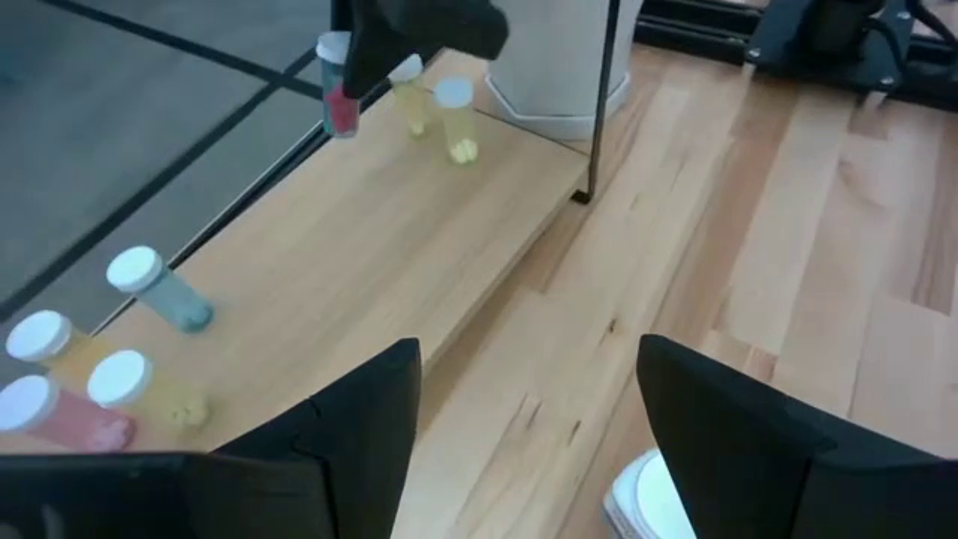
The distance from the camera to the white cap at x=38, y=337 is 24.3 centimetres.
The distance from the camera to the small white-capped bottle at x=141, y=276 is 26.1 centimetres.
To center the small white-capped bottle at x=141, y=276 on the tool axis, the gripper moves 19.7 centimetres left and 3.5 centimetres down.
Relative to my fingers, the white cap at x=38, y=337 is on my left.
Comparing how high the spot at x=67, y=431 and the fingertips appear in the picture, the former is lower.
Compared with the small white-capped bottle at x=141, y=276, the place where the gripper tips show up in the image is lower.
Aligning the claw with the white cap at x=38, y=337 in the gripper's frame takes 23.6 centimetres left and 5.8 centimetres down.
